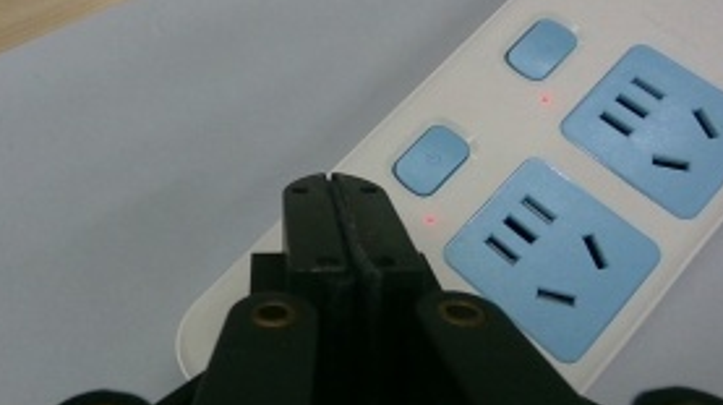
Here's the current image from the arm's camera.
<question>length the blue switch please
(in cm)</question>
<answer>Approx. 1.8 centimeters.</answer>
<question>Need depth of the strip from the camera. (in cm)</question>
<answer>Approx. 13.9 centimeters.</answer>
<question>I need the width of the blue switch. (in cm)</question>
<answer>Approx. 1.2 centimeters.</answer>
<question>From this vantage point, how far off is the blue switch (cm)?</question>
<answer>Approx. 13.3 centimeters.</answer>
